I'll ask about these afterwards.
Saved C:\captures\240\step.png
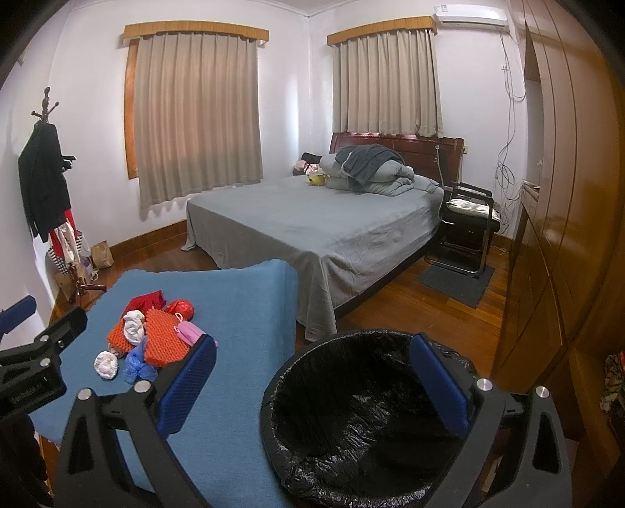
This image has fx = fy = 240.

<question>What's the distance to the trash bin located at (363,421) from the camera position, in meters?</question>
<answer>0.38</answer>
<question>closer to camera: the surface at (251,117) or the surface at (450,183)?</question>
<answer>surface at (450,183)</answer>
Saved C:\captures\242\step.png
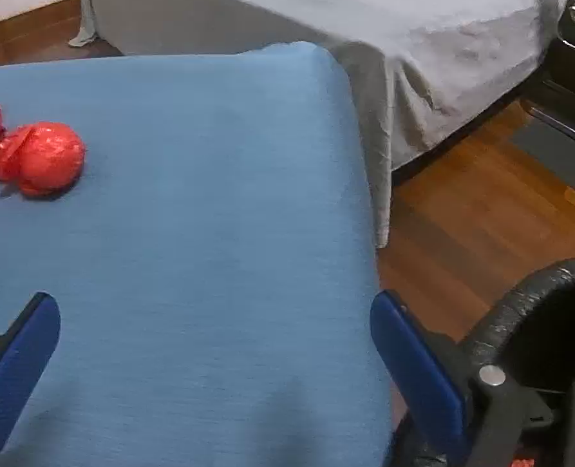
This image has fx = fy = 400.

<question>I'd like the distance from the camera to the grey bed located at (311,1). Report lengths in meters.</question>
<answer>0.74</answer>
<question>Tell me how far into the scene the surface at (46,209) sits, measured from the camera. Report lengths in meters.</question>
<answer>0.23</answer>
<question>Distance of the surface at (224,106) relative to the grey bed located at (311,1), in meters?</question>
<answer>0.57</answer>
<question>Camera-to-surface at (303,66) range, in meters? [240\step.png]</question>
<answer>2.71</answer>
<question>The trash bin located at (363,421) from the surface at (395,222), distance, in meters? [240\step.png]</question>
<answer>1.18</answer>
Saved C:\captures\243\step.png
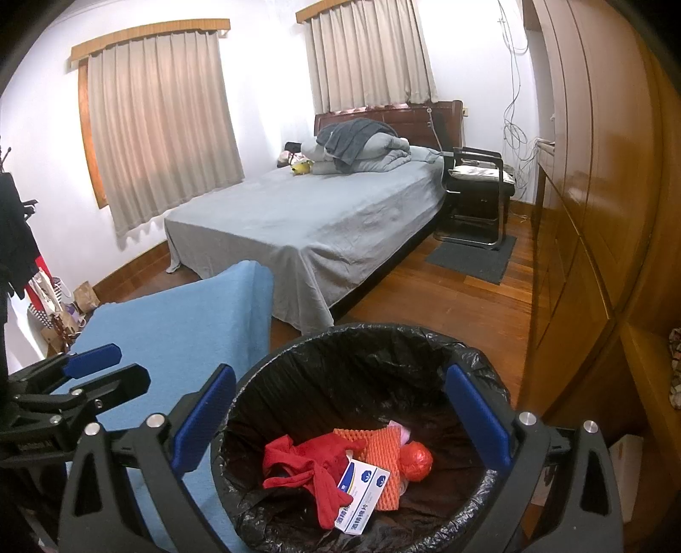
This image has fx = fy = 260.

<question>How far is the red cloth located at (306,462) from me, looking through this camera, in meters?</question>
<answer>0.28</answer>
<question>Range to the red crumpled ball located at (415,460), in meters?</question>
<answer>0.27</answer>
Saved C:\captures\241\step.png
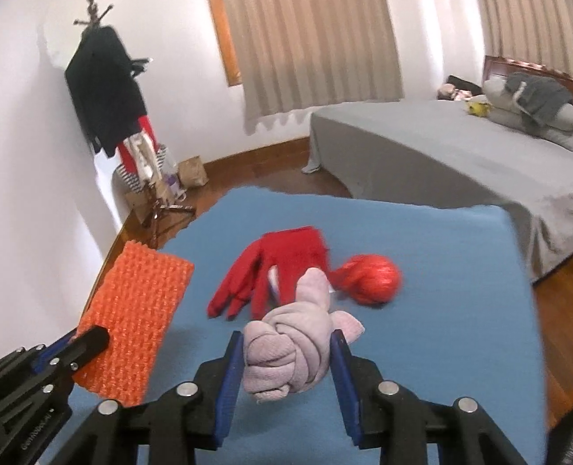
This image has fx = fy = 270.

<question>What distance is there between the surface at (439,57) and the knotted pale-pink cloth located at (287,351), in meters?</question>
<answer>3.52</answer>
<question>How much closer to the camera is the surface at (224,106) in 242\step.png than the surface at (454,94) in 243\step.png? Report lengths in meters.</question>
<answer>1.43</answer>
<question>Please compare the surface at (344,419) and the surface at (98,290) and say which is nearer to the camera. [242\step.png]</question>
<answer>surface at (344,419)</answer>
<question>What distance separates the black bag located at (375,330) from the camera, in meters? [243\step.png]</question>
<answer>0.38</answer>
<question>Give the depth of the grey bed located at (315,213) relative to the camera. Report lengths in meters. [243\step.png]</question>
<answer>1.04</answer>
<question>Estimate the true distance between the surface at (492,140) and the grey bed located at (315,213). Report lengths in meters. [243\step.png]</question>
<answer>1.98</answer>
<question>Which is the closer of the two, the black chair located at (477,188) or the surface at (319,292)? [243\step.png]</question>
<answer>surface at (319,292)</answer>
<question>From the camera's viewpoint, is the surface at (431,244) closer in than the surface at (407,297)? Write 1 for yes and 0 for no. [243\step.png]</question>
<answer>0</answer>
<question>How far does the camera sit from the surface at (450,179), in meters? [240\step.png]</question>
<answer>1.56</answer>
